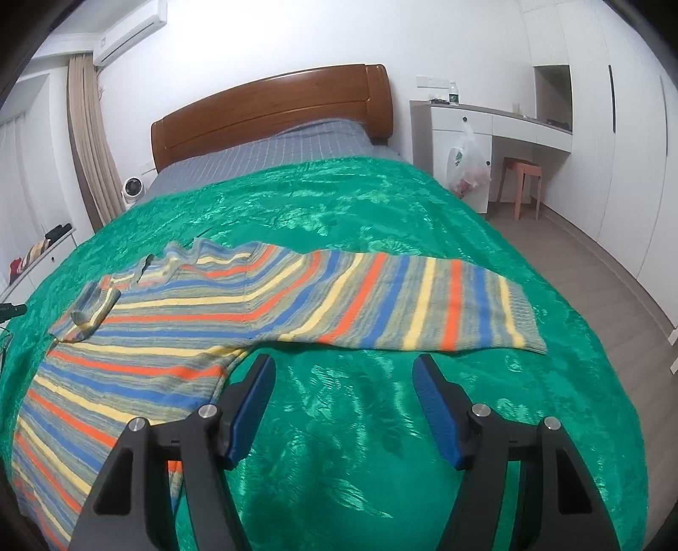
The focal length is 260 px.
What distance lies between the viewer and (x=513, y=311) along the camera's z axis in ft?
0.636

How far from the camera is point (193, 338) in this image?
0.727ft

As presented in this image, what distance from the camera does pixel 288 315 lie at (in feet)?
0.789

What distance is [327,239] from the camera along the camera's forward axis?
13.74 inches

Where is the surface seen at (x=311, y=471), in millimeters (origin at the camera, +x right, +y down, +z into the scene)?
(-19, 109, 130)

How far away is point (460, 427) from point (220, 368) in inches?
7.28

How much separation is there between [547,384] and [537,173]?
2.010m

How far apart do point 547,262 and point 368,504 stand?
1572mm

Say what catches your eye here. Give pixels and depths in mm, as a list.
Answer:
- wooden headboard (271, 110): 1394 mm
- green bedspread (339, 203): 453 mm
- striped sweater (254, 305): 258 mm

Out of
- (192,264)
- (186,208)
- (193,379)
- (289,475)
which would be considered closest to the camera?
(289,475)

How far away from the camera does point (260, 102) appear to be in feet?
4.467

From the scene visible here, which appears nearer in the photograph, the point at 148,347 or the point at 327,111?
the point at 148,347

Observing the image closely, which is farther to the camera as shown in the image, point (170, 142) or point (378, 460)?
point (170, 142)

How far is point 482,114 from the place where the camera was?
1.113m

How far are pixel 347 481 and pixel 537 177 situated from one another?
228.1 cm

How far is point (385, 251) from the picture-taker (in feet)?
0.961

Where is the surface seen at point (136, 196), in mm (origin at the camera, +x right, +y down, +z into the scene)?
(-1784, -816, 1623)

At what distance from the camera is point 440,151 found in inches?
50.36
